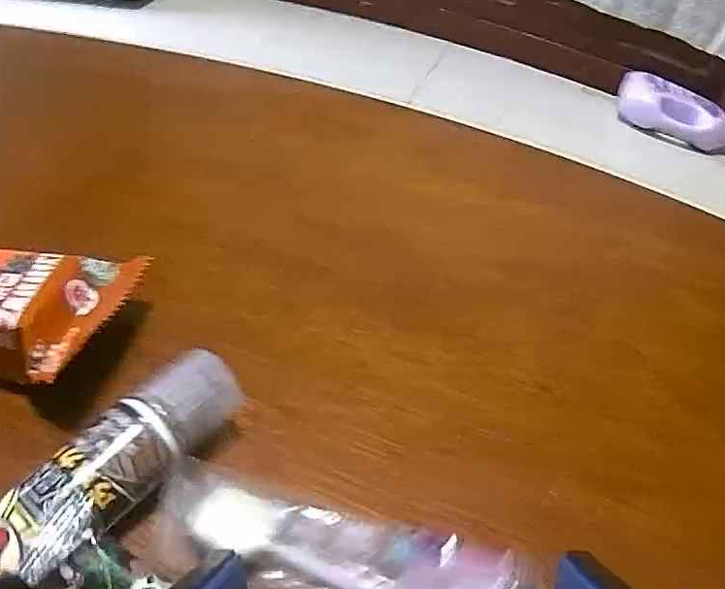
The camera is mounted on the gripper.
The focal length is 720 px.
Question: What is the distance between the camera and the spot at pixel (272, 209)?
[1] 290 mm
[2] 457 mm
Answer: [1]

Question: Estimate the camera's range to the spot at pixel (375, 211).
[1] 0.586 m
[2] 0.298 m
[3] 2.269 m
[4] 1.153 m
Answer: [2]

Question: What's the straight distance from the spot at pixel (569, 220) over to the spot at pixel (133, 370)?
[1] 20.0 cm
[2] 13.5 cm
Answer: [1]

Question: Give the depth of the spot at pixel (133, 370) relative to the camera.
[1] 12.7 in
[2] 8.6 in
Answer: [2]

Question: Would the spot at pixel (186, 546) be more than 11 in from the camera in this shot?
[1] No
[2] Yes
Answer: [1]

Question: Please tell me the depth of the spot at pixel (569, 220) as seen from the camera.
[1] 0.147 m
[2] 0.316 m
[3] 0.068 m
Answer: [2]

